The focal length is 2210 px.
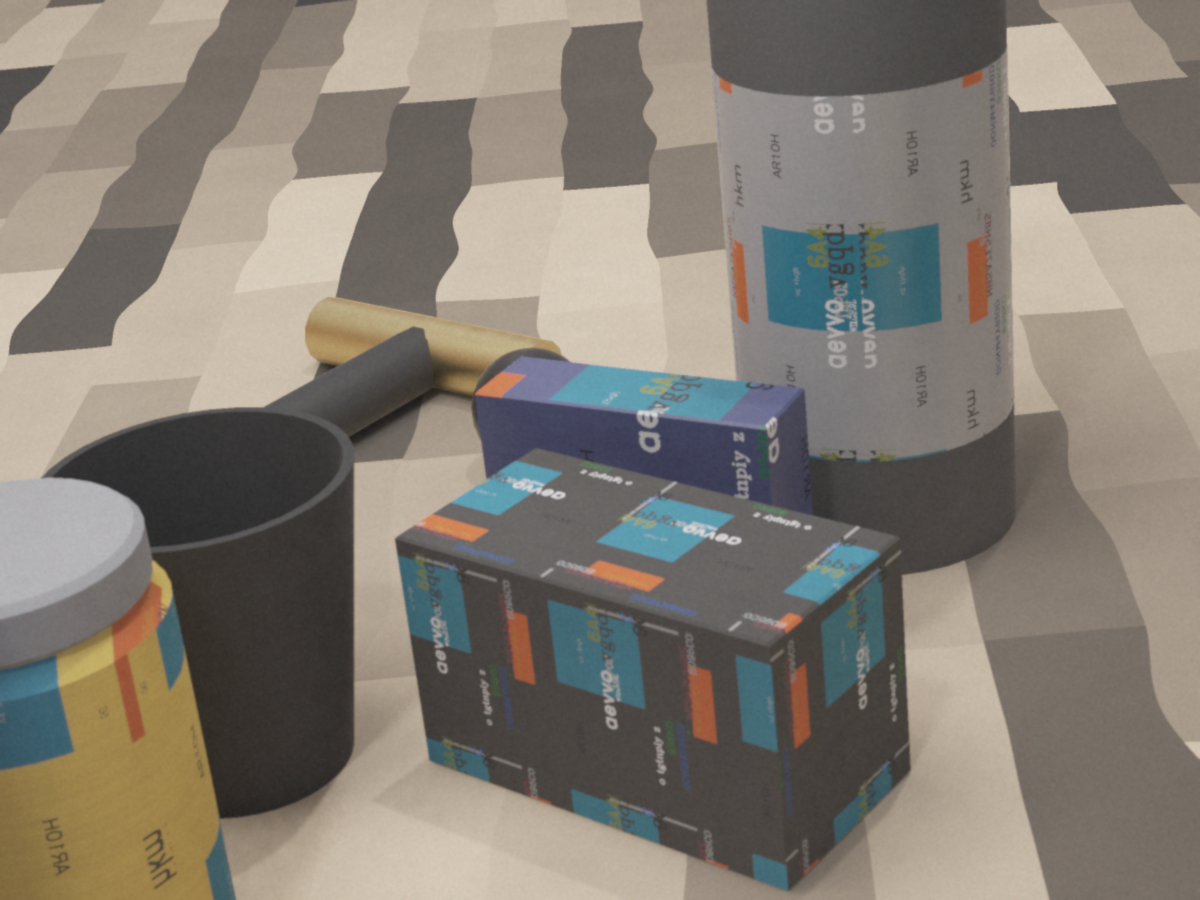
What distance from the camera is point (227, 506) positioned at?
63.6cm

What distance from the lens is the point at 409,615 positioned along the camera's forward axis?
59.6 cm

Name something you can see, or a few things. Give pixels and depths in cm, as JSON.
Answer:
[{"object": "box", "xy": [662, 659], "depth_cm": 54.2}]

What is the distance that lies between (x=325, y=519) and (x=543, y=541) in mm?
57

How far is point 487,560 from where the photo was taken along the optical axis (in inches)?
22.40

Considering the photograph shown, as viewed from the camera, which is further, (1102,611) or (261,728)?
(1102,611)

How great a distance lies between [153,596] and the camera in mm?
500

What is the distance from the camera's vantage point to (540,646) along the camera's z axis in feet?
1.864

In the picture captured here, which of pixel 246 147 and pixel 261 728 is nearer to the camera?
pixel 261 728

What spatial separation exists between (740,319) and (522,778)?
16.8 cm

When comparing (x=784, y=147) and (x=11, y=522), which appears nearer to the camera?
(x=11, y=522)

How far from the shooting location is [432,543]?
0.581 m

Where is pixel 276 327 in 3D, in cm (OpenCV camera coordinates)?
(-13.7, -5.2, 93.1)

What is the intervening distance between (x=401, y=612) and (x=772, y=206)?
174 mm

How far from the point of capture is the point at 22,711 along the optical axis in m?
0.472

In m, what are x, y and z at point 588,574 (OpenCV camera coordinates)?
(-0.003, 0.031, 0.557)

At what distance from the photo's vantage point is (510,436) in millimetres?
663

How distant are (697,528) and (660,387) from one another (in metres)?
0.088
